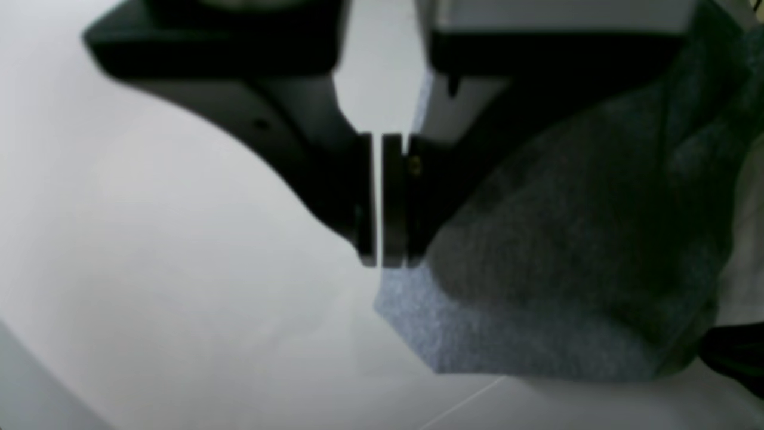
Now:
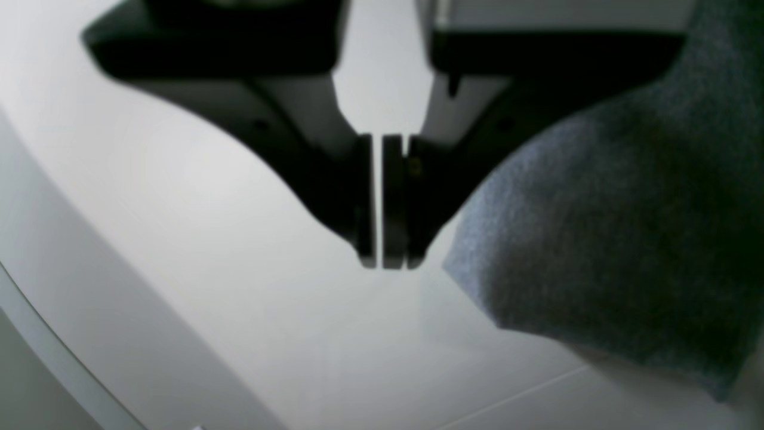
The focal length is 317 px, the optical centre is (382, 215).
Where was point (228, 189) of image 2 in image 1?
[98, 215]
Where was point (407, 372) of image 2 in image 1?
[330, 411]
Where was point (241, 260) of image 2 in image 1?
[119, 301]
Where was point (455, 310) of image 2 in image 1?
[380, 337]
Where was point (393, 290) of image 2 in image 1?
[312, 322]
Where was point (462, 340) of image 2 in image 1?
[388, 368]
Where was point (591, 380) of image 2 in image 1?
[510, 393]
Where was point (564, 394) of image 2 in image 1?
[487, 410]
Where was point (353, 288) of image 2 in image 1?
[266, 324]
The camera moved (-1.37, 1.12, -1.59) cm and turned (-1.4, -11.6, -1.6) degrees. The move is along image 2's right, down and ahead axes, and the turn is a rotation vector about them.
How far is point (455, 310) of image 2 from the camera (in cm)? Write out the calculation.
Same point in image 1: (380, 337)
Lens distortion: small
Without the rotation = (380, 337) rotated by (1.4, 11.6, 1.6) degrees = (441, 331)
Disparity in y = 331 - 310 = 21 px
Pixels from centre = 331 - 215 = 116 px
Depth = (focal length * move down - pixels from centre * move ahead) / disparity = (317 * 1.12 - 116 * (-1.59)) / 21 = (355.04 - (-184.44)) / 21 = 539.48 / 21 = 25.7 cm
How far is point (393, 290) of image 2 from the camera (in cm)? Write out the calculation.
Same point in image 1: (312, 322)
Lens distortion: small
Without the rotation = (312, 322) rotated by (1.4, 11.6, 1.6) degrees = (375, 310)
Disparity in y = 310 - 290 = 20 px
Pixels from centre = 310 - 215 = 95 px
Depth = (focal length * move down - pixels from centre * move ahead) / disparity = (317 * 1.12 - 95 * (-1.59)) / 20 = (355.04 - (-151.05)) / 20 = 506.09 / 20 = 25.3 cm
